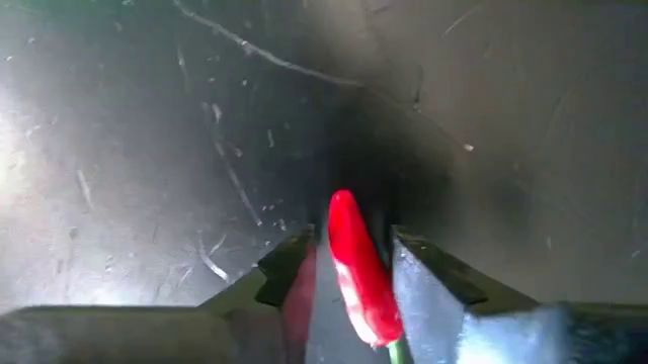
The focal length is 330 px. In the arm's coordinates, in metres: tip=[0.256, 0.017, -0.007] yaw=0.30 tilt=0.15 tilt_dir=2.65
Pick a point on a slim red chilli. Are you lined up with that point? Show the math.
Slim red chilli: pixel (358, 270)
Spot straight below the gripper: (356, 241)
Error right in the image ≈ 0.001 m
Error up in the image ≈ -0.003 m
Image right, in the arm's axes = (cos(yaw), sin(yaw)) = (cos(0.30), sin(0.30)) = (0.955, 0.296)
Image up, in the arm's axes = (-sin(yaw), cos(yaw)) = (-0.296, 0.955)
Move = error right × image right + error up × image up = 0.001 × (0.955, 0.296) + (-0.003) × (-0.296, 0.955) = (0.002, -0.003) m
Goal = tip + move = (0.256, 0.017) + (0.002, -0.003) = (0.258, 0.014) m
Distance to move = √(0.002² + (-0.003)²) = 0.004 m
Lined up (within 0.02 m)? 0.004 < 0.02, so yes
